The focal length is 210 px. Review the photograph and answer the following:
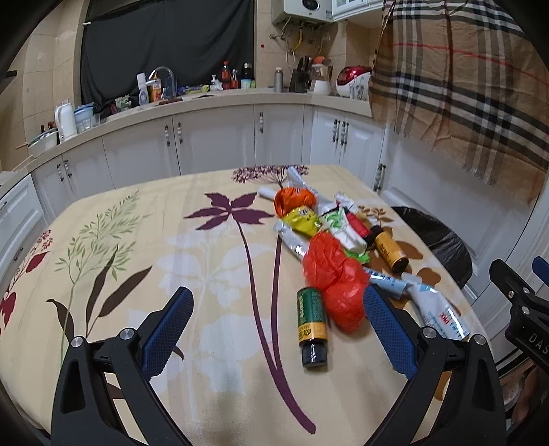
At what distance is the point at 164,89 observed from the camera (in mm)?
1139

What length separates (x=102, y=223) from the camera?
294 mm

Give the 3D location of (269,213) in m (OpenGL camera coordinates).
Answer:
(-0.013, 0.026, -0.318)

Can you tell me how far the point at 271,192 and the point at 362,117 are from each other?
672 millimetres

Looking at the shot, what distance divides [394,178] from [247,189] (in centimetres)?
57.4

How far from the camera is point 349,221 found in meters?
0.269

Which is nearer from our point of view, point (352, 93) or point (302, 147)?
point (352, 93)

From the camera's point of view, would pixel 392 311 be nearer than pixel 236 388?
Yes

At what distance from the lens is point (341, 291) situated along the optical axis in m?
0.160

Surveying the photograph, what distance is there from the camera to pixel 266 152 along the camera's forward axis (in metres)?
1.169

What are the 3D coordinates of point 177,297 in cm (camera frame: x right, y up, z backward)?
(-5.1, -3.5, -9.6)

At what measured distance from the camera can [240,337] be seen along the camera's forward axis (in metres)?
0.164

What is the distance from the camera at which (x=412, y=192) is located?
604 millimetres

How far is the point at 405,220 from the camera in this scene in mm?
491

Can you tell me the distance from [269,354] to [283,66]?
179.8cm

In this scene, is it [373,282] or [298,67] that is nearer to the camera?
[373,282]

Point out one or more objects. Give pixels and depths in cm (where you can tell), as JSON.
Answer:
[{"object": "pale countertop", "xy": [240, 96], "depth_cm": 90.9}, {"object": "knife block", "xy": [298, 80], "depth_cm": 123.9}, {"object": "white kettle", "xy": [65, 120]}, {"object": "curved tap", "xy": [171, 81], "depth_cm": 106.9}, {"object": "dark cloth", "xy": [164, 45]}]

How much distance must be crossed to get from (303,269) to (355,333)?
0.306ft
